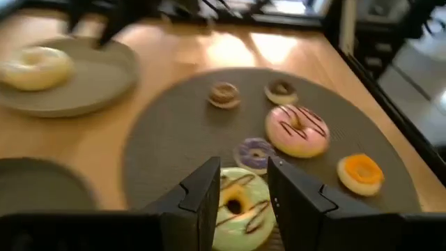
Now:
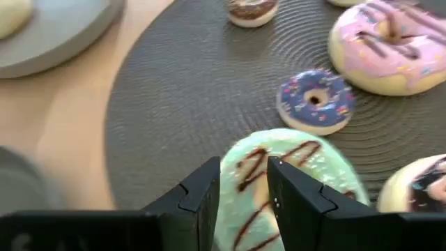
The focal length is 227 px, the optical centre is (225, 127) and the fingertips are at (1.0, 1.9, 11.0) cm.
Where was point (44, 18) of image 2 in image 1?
[78, 79]
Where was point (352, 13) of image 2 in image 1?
[277, 110]
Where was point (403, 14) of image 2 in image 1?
[302, 114]
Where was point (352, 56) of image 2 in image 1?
[276, 133]
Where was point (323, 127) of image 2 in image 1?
[259, 169]
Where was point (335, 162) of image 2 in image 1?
[261, 186]
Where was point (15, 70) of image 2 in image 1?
[58, 112]
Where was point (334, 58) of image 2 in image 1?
[267, 133]
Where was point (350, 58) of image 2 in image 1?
[275, 134]
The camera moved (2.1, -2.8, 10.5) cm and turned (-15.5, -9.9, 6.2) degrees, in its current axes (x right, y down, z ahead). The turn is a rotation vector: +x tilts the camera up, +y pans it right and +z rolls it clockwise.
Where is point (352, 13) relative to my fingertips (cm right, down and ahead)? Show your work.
In image 1: (277, 110)
Lens distortion: small
Without the rotation = (277, 110) rotated by (15.5, 9.9, -6.2) degrees = (320, 34)
Disparity in x = 320 - 352 = -32 px
Pixels from centre = 320 - 225 = 95 px
Depth = (focal length * move right - pixels from centre * move ahead) / disparity = (227 * 2.1 - 95 * 10.5) / (-32) = (476.7 - 997.5) / (-32) = -520.8 / (-32) = 16.3 cm
Right of the camera ~ 9.3 cm
Down from the camera ~ -8.3 cm
Offset = (right, down, depth) - fingertips = (9.3, -8.3, 16.3) - (1.0, 1.9, 11.0) = (8.3, -10.2, 5.3) cm
Would closing now pinch that exact spot? no
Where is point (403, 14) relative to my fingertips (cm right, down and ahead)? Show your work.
In image 1: (302, 114)
Lens distortion: small
Without the rotation = (302, 114) rotated by (15.5, 9.9, -6.2) degrees = (350, 34)
Disparity in x = 350 - 403 = -53 px
Pixels from centre = 350 - 225 = 125 px
Depth = (focal length * move right - pixels from centre * move ahead) / disparity = (227 * 2.1 - 125 * 10.5) / (-53) = (476.7 - 1312.5) / (-53) = -835.8 / (-53) = 15.8 cm
Right of the camera ~ 12.6 cm
Down from the camera ~ -8.1 cm
Offset = (right, down, depth) - fingertips = (12.6, -8.1, 15.8) - (1.0, 1.9, 11.0) = (11.6, -10.0, 4.8) cm
Would closing now pinch that exact spot? no
